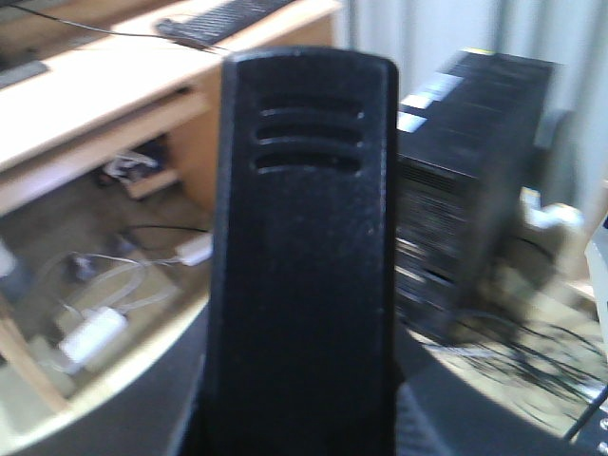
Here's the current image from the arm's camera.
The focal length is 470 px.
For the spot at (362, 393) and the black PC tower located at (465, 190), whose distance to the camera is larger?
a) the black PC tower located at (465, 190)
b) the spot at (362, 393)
a
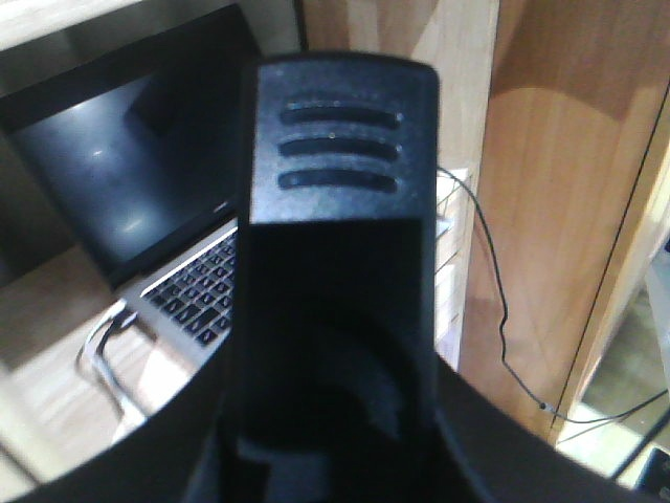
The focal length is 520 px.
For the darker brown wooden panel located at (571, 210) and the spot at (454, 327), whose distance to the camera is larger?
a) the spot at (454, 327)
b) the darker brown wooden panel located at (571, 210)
a
